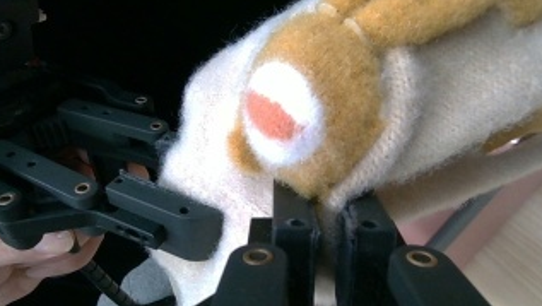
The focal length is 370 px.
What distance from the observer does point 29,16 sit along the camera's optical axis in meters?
0.17

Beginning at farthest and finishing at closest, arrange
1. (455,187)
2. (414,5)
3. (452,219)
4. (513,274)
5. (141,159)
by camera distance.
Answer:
(513,274) → (452,219) → (141,159) → (455,187) → (414,5)

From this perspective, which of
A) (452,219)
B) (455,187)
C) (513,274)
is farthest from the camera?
(513,274)

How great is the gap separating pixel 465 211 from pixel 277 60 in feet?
0.45

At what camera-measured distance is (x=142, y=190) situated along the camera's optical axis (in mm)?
127

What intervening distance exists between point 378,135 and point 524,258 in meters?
0.21

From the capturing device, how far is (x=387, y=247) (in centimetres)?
7.5

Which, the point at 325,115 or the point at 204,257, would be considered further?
the point at 204,257

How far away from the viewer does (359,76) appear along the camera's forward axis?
86 millimetres

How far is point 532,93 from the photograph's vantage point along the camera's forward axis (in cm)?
9.2

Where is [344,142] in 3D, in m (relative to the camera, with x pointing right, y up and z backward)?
(0.018, 0.002, -0.089)

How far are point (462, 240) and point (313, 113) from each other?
17.1cm

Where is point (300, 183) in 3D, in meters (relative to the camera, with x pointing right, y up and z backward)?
(0.007, -0.008, -0.095)

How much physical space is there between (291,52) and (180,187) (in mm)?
72

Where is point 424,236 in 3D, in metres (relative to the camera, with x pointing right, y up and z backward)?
(0.082, -0.045, -0.194)

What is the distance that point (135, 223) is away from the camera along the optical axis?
4.98 inches

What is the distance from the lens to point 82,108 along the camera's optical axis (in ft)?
0.53

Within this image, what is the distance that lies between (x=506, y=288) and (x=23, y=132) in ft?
0.93

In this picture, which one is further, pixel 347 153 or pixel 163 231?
pixel 163 231

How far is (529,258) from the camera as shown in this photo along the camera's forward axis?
0.23 m

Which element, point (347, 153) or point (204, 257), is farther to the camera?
point (204, 257)

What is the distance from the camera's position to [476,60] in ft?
0.29

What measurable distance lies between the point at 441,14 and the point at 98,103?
0.493 ft
